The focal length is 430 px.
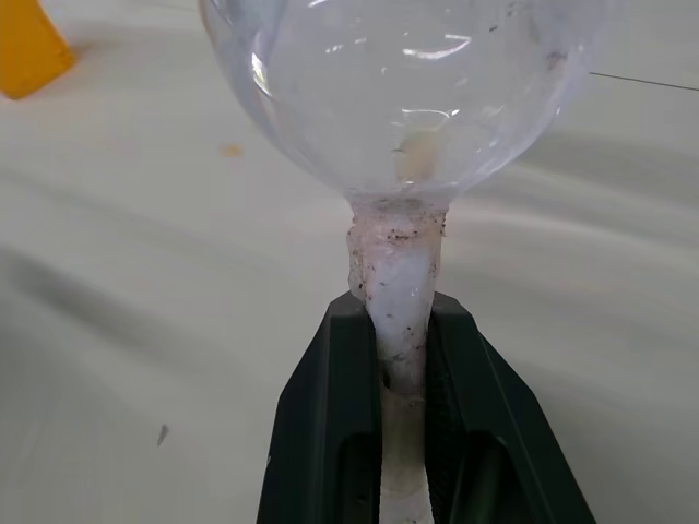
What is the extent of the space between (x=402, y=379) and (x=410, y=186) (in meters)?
0.034

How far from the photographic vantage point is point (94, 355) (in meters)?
0.161

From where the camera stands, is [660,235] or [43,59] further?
[43,59]

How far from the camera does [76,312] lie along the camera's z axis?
0.172 metres

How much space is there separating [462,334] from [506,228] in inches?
3.75

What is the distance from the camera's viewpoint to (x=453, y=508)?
0.212ft

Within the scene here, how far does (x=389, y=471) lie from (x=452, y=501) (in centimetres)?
1.5

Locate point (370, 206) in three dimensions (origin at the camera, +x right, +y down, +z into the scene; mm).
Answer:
(5, -10, 76)

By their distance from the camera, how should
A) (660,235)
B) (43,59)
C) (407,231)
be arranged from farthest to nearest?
(43,59)
(660,235)
(407,231)

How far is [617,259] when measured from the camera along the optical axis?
0.485ft

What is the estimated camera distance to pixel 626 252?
0.149m

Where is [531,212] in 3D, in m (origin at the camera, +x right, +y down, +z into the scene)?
(0.069, -0.019, 0.160)

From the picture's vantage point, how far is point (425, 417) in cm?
7.5

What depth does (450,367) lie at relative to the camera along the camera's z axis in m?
0.067

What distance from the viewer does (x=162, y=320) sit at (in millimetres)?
163

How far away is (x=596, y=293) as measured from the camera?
0.466ft

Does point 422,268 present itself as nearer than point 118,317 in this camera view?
Yes

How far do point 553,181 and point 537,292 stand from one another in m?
0.050

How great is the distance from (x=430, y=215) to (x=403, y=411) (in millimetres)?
35

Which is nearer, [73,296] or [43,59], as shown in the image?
[73,296]

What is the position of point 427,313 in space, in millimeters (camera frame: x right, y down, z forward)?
(14, 9, 76)

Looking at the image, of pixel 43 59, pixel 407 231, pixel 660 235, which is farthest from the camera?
pixel 43 59

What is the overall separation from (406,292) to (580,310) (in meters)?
0.093
